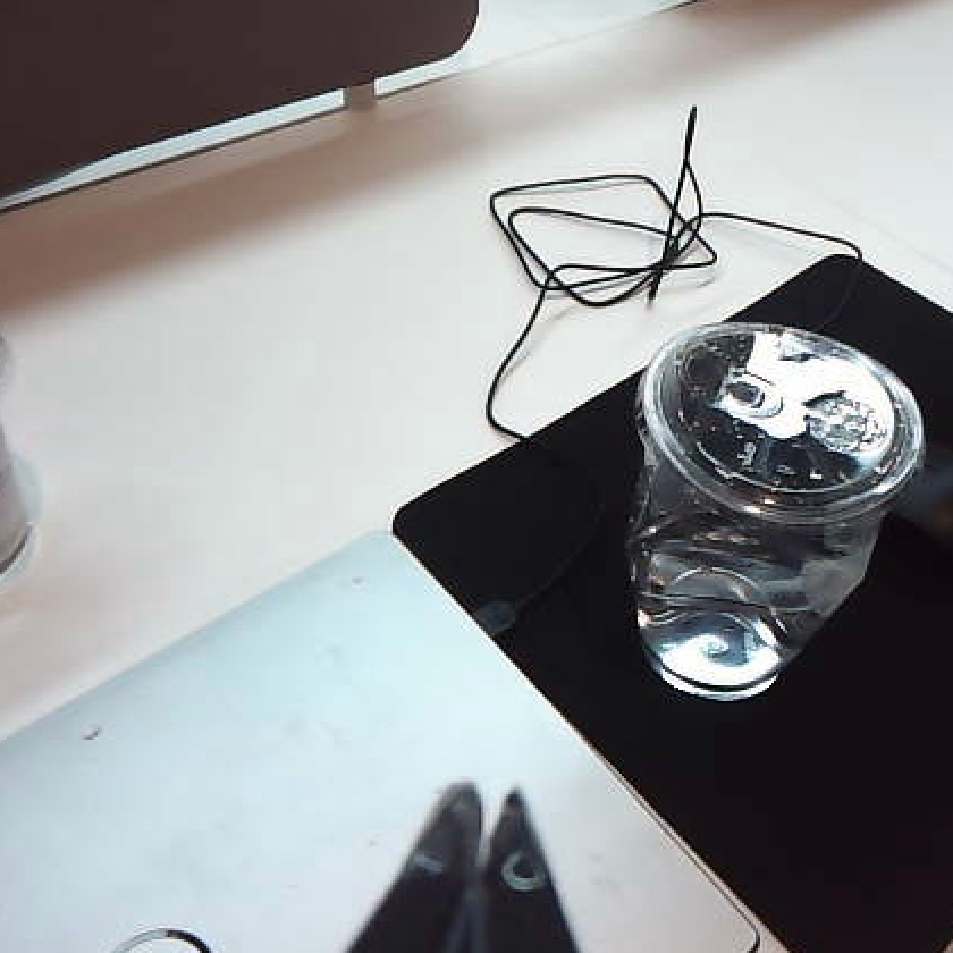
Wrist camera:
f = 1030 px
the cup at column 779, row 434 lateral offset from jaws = 71 millimetres to the right.
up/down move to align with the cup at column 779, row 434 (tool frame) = 94 millimetres down.
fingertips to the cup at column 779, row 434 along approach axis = 235 millimetres.
